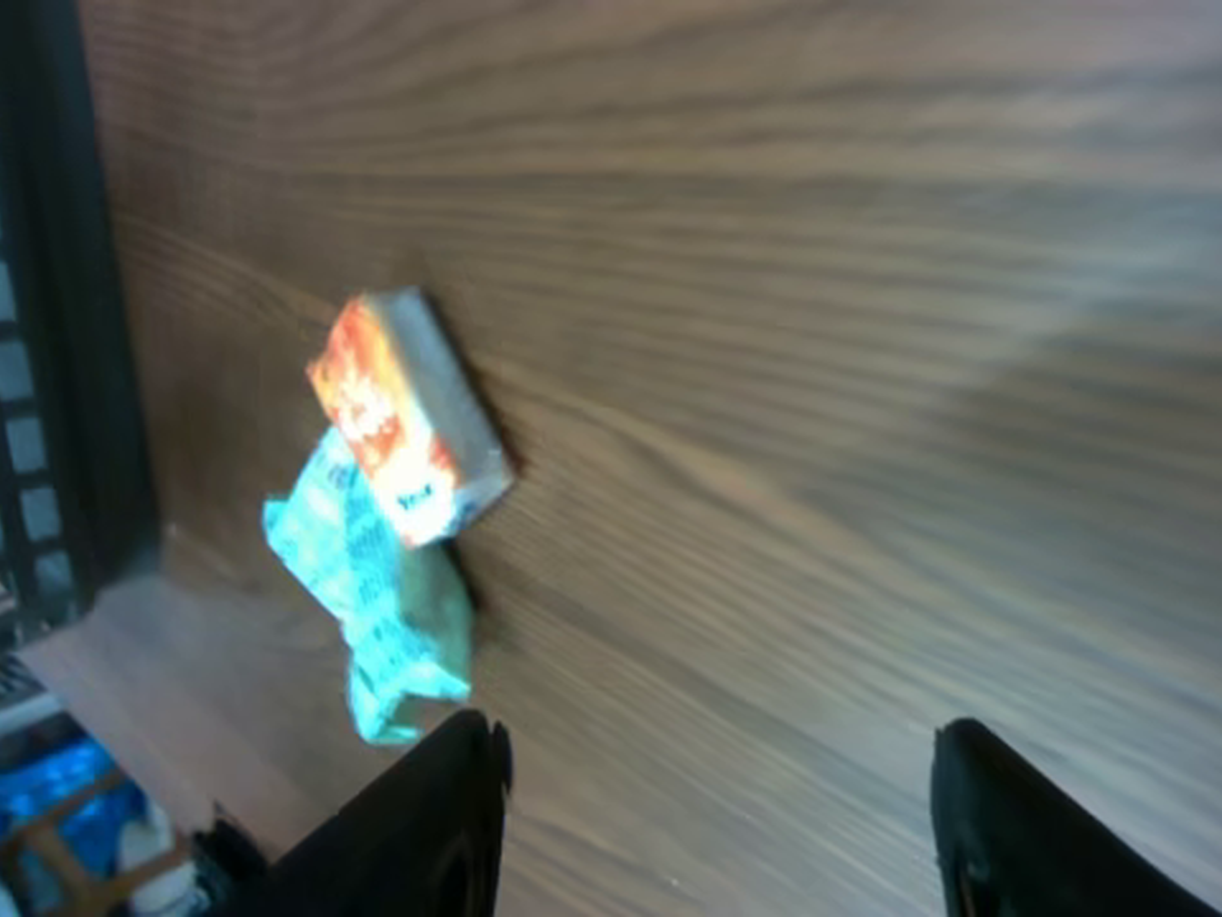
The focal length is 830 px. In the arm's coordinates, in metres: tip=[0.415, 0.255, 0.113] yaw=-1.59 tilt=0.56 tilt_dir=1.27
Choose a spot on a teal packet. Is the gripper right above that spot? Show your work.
Teal packet: at (385, 587)
Where the gripper would land: (1003, 488)
Gap right in the image: about -0.204 m
Gap up in the image: about -0.066 m
Image right, in the arm's axes = (cos(yaw), sin(yaw)) = (cos(-1.59), sin(-1.59)) = (-0.019, -1.000)
Image up, in the arm's axes = (-sin(yaw), cos(yaw)) = (1.000, -0.019)
Move = gap right * image right + gap up * image up = -0.204 * (-0.019, -1.000) + (-0.066) * (1.000, -0.019) = (-0.062, 0.205) m
Target = tip + move = (0.415, 0.255) + (-0.062, 0.205) = (0.353, 0.460) m
Distance to move = sqrt((-0.062)^2 + 0.205^2) = 0.214 m
Lined up (within 0.02 m)? 0.214 >= 0.02, so no
